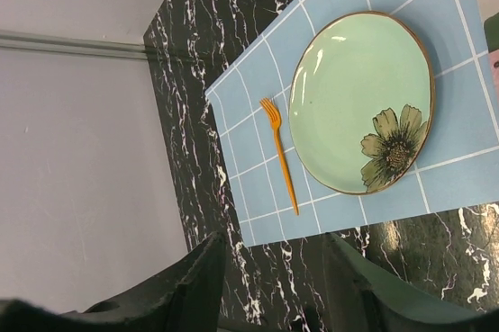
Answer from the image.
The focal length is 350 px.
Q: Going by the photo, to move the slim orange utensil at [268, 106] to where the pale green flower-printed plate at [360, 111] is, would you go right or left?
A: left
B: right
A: B
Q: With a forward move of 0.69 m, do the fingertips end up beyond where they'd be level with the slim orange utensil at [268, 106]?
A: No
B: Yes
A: B
